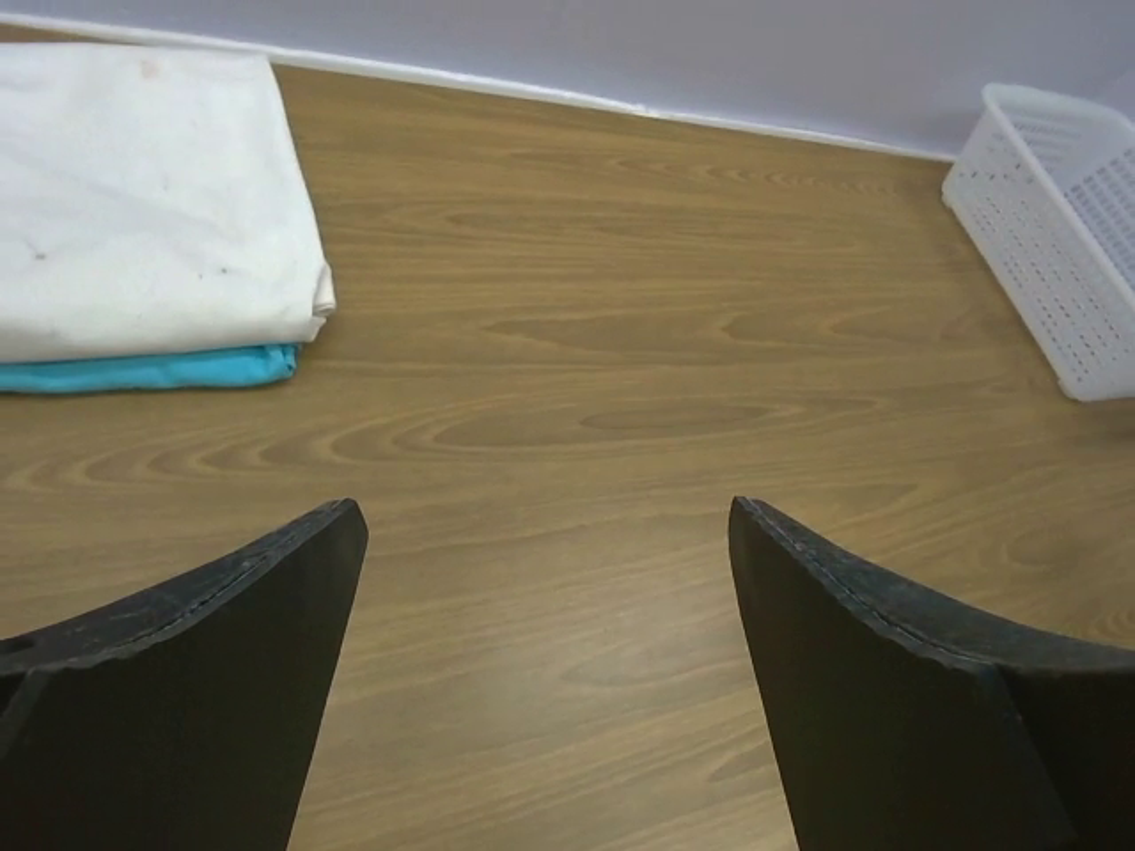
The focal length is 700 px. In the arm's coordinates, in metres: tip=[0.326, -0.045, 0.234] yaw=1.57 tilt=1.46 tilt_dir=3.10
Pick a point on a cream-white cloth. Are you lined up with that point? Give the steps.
Cream-white cloth: at (160, 231)
Where the gripper would land, going straight down: (407, 706)
Offset right in the picture ≈ -0.156 m
Offset up in the picture ≈ 0.211 m
Picture right, in the arm's axes = (cos(yaw), sin(yaw)) = (cos(1.57), sin(1.57)) = (0.001, 1.000)
Picture up, in the arm's axes = (-sin(yaw), cos(yaw)) = (-1.000, 0.001)
Move = offset right · picture right + offset up · picture up = -0.156 · (0.001, 1.000) + 0.211 · (-1.000, 0.001) = (-0.211, -0.156) m
Target = tip + move = (0.326, -0.045) + (-0.211, -0.156) = (0.115, -0.201) m
Length of the move = √((-0.211)² + (-0.156)²) = 0.262 m
Lined up (within 0.02 m)? 0.262 ≥ 0.02, so no
